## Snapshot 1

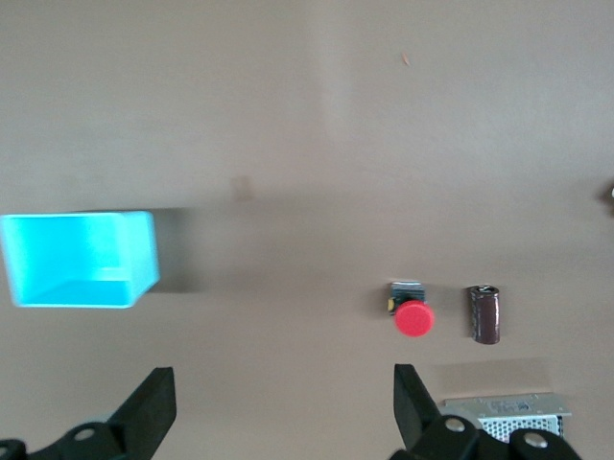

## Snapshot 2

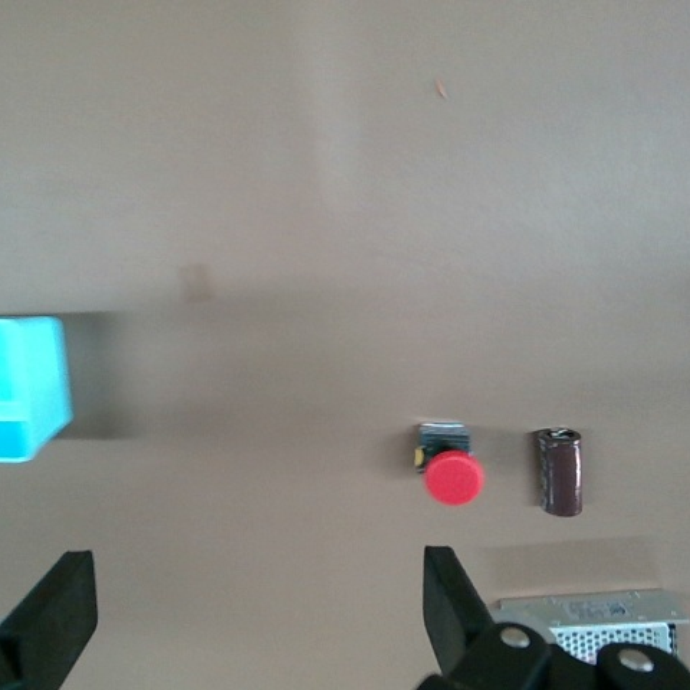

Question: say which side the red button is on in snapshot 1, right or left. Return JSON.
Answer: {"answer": "right"}

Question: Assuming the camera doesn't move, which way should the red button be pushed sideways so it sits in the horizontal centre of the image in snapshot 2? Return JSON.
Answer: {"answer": "left"}

